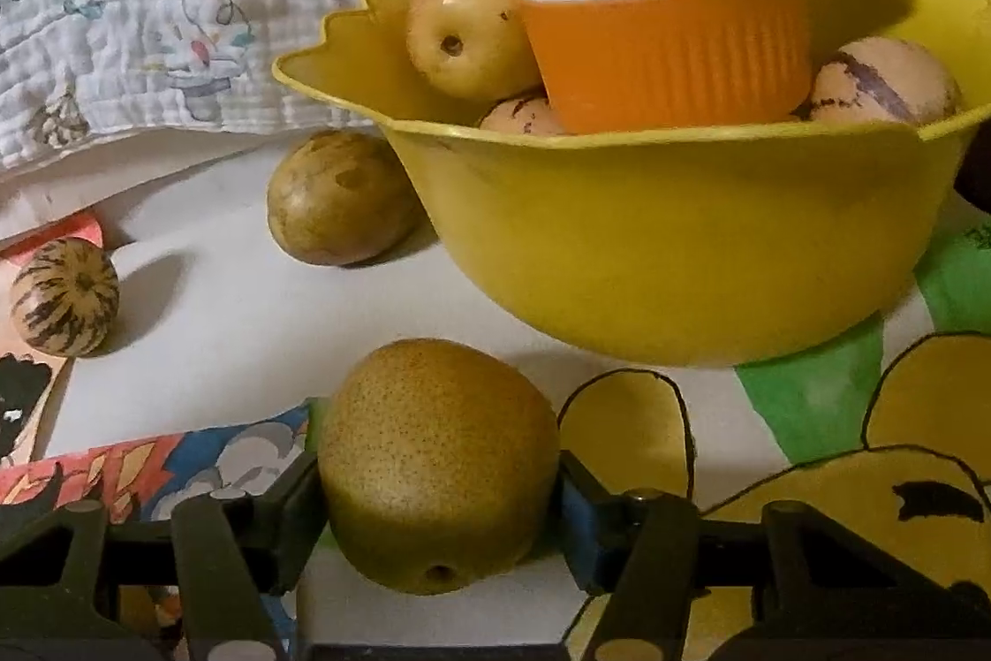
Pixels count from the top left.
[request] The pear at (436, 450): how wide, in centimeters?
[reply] 4.8
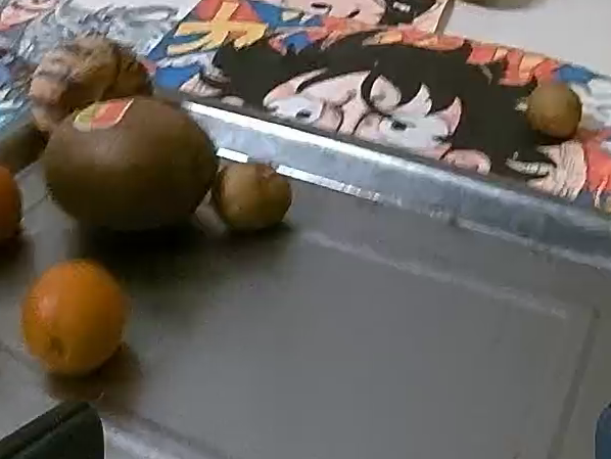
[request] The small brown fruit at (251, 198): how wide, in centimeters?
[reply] 2.9
